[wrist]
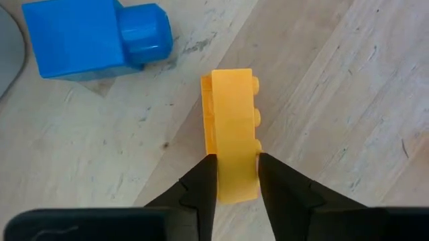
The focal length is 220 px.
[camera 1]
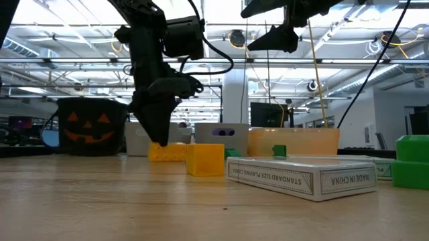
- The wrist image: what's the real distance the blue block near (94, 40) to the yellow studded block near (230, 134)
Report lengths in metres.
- 0.073 m
